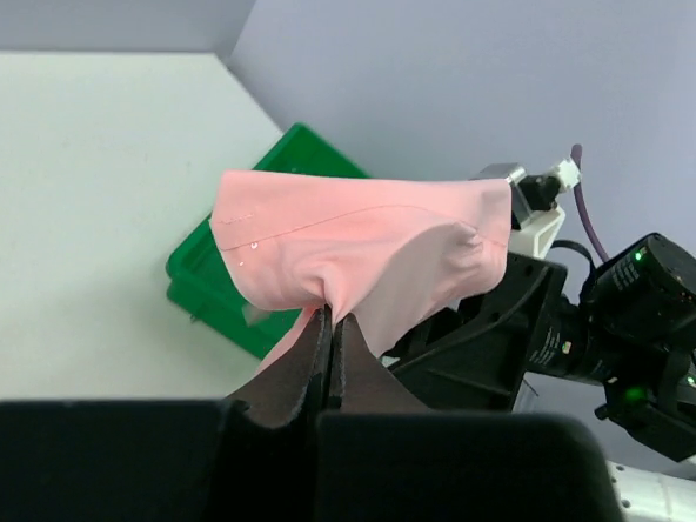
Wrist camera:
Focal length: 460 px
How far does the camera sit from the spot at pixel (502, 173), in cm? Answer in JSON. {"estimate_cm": 30.5}
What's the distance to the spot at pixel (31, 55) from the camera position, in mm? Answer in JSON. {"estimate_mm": 558}
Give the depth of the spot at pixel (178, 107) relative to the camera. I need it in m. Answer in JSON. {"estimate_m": 0.659}
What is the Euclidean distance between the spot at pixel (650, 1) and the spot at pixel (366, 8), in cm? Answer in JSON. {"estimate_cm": 36.6}
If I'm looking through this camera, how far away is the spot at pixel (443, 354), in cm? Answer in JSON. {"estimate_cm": 25.2}
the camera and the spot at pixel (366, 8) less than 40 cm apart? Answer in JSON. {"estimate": false}
